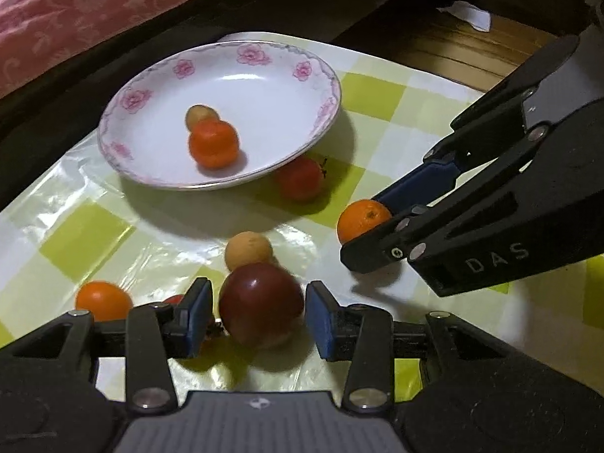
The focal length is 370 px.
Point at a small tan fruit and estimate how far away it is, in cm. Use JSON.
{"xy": [201, 114], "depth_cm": 25.8}
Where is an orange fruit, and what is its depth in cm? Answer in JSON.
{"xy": [103, 299], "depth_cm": 17.3}
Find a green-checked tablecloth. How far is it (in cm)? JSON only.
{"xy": [83, 240], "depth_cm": 23.2}
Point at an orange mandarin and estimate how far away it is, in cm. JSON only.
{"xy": [213, 144], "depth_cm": 23.6}
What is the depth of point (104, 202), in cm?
25.1
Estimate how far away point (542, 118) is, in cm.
9.7
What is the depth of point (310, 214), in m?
0.225
